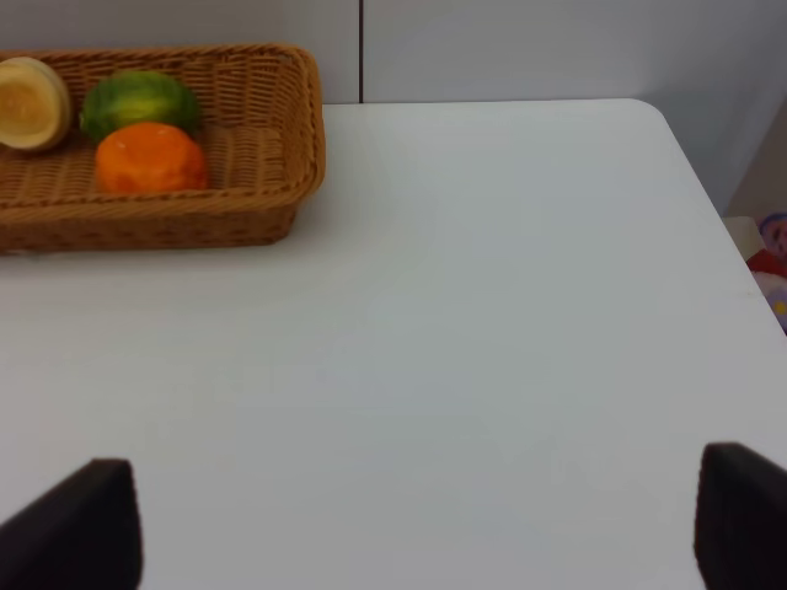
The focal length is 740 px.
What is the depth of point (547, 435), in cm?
43.6
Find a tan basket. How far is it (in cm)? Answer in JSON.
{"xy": [261, 138], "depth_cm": 61.7}
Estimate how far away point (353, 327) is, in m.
0.492
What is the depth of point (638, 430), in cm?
44.0
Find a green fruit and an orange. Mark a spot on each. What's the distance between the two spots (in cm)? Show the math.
Green fruit: pixel (132, 97), depth ≈ 54.3 cm
Orange: pixel (145, 156), depth ≈ 50.3 cm
Gap in the image plane ≈ 5.5 cm
Depth gap = 54.3 - 50.3 = 4.0 cm
Distance = √(gap in the image plane² + depth gap²) = √(5.5² + 4.0²) = 6.8 cm
